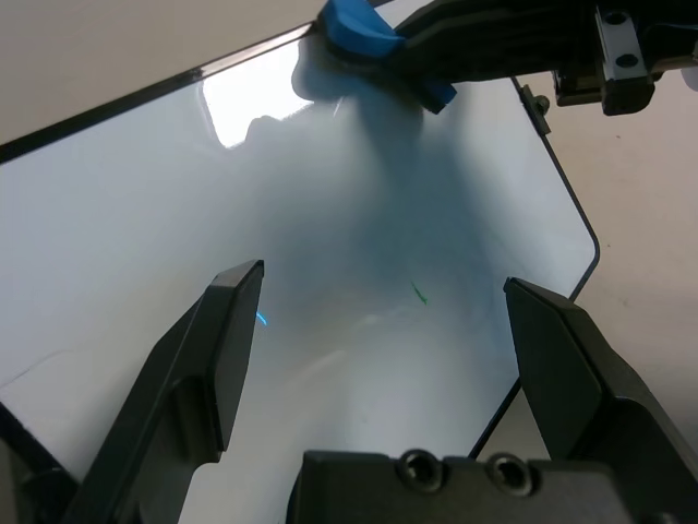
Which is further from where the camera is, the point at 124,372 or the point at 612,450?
the point at 124,372

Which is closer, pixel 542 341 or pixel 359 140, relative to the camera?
pixel 542 341

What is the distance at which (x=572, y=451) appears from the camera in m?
0.088

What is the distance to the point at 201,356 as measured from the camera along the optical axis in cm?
8.1

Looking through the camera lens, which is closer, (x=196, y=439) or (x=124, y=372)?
(x=196, y=439)

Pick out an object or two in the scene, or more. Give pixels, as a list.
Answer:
- faint green stroke (418, 292)

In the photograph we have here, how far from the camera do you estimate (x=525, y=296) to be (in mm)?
112

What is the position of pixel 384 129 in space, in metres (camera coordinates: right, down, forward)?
(0.019, -0.073, 0.233)

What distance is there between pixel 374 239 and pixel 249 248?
0.067 m

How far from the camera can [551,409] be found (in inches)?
3.82

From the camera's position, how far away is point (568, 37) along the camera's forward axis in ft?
0.569

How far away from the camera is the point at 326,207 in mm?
210

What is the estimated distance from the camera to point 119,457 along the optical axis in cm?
6.3

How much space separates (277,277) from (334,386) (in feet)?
0.187

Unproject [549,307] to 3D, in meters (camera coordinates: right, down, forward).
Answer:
(0.047, 0.010, 0.101)

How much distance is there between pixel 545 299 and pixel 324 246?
0.393ft

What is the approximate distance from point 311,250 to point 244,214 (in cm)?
3.5

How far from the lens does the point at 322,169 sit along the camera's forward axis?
21.1cm
